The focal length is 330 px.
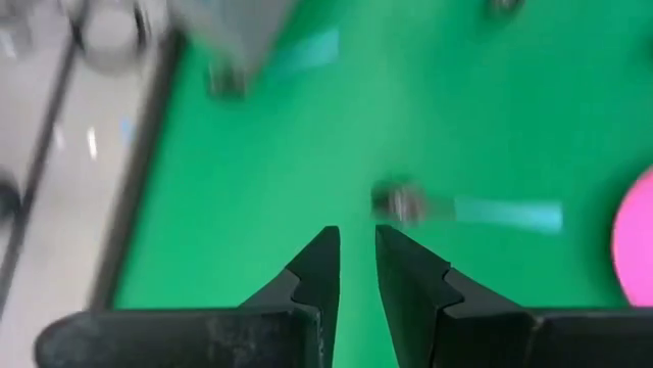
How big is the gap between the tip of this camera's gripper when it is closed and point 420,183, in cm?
28.4

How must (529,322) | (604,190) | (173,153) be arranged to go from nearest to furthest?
(529,322), (604,190), (173,153)

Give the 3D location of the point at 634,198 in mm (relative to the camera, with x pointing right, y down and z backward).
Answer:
(301, 11, -322)

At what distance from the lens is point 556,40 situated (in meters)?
0.373

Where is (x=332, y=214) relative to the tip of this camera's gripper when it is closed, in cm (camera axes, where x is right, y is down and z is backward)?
(-0.7, 1.2, -27.7)

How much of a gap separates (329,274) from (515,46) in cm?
41.6

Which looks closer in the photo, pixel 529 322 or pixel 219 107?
pixel 529 322

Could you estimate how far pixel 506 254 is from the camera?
0.355 metres

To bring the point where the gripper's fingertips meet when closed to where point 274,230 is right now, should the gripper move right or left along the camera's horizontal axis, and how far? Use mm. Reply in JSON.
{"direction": "left", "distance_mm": 75}

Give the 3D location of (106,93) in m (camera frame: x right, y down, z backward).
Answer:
(-0.305, -0.128, -0.448)

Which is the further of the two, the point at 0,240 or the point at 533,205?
the point at 0,240

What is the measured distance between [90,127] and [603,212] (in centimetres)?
63.4

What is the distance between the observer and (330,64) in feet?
1.336

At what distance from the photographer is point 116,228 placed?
407 millimetres

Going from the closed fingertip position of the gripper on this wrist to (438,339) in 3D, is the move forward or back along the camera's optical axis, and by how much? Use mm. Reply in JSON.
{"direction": "back", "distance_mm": 48}

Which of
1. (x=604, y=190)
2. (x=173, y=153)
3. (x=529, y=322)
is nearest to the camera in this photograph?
(x=529, y=322)

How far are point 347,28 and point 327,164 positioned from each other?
0.566 feet

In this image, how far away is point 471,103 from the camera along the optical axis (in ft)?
1.241

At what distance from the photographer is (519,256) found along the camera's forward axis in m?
0.353

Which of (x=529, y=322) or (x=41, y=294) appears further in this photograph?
(x=41, y=294)

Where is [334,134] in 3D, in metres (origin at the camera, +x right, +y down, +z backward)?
(0.006, -0.063, -0.397)

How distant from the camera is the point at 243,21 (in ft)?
1.154

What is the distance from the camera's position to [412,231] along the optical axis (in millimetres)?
371

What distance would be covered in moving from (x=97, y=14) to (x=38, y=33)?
9.6cm

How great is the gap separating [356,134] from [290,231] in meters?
0.139

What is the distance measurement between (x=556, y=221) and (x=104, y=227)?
1.752 ft

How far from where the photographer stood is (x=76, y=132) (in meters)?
0.449
